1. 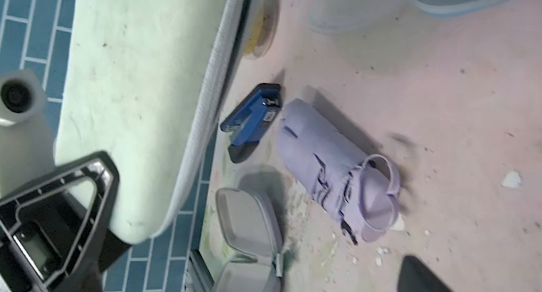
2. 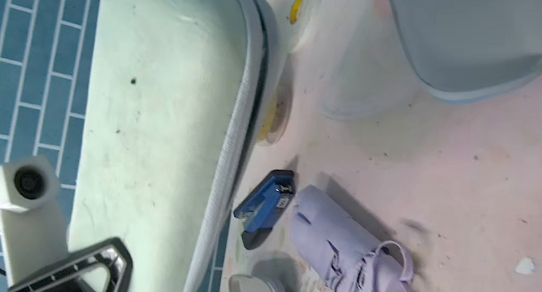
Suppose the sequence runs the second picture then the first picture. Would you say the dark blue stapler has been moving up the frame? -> Yes.
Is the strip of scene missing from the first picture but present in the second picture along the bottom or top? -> Top.
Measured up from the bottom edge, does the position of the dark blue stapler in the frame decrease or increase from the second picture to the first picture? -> Increase.
